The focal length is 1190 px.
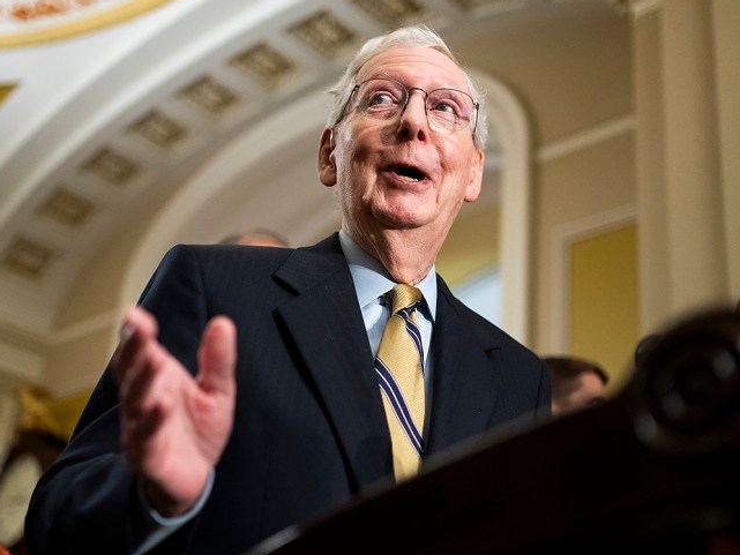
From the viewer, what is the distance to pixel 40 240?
29.5 feet

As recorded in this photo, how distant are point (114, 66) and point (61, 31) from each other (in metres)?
0.47

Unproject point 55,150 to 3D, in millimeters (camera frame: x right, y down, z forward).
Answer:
(-2189, -885, 8301)

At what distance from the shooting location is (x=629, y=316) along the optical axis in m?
5.77

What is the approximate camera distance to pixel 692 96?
3992 mm

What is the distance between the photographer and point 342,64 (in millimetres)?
7466

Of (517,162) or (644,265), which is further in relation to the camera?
(517,162)

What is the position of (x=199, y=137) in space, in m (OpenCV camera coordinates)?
(-1.20, -0.98, 8.33)

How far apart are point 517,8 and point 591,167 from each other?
1.14 metres

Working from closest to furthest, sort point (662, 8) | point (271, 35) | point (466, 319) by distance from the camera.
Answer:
point (466, 319)
point (662, 8)
point (271, 35)

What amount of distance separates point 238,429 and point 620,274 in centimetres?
495

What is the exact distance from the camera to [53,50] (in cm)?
789

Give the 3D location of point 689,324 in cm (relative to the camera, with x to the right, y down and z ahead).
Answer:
(18, 3, 67)

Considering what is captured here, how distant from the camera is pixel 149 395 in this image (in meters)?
0.90

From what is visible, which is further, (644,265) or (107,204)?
(107,204)

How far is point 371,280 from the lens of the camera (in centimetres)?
156

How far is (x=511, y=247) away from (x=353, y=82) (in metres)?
4.68

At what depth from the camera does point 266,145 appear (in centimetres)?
809

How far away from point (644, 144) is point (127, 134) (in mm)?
4651

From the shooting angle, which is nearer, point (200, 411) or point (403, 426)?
point (200, 411)

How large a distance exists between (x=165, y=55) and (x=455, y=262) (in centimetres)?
268

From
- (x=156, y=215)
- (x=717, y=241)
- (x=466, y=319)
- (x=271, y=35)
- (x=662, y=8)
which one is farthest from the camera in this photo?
(x=156, y=215)

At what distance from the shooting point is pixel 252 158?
8.18 metres
